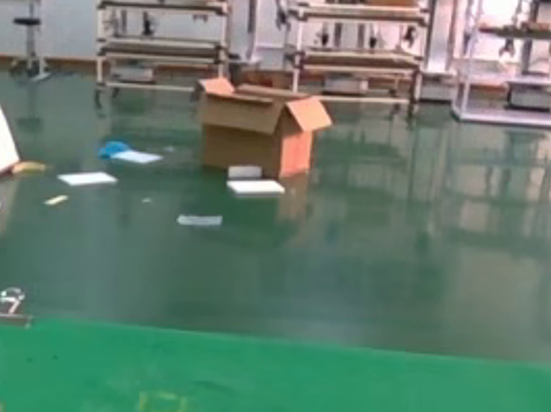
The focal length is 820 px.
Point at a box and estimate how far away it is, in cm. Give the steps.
Location: (258, 125)
Edges: (200, 119), (310, 140)
Apparent size = √((310 - 200)² + (140 - 119)²) = 112 px
Real size ≈ 60.6 cm
Distance = focal length · real size / apparent size = 820 · 60.6 / 112 = 443.7 cm
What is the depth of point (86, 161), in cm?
438.0
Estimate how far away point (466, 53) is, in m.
5.571
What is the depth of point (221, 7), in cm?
569.8
